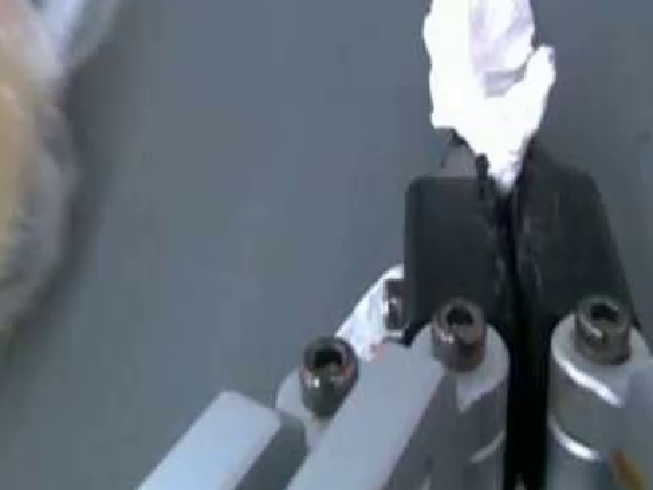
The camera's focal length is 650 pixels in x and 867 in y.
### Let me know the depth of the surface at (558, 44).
13.2 cm.

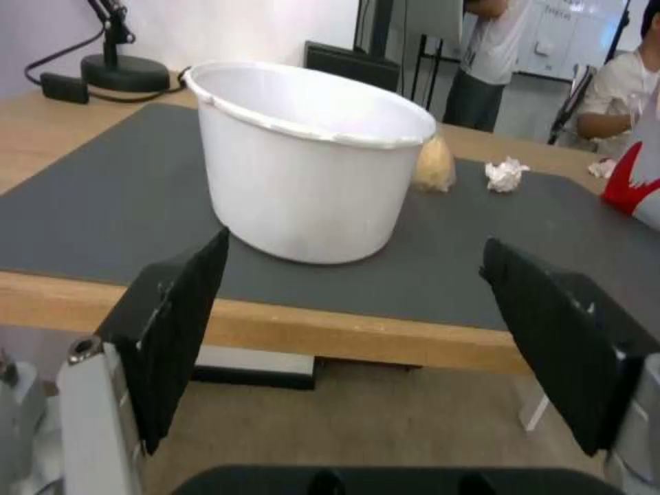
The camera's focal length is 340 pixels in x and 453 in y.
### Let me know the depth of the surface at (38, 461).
7.0 cm.

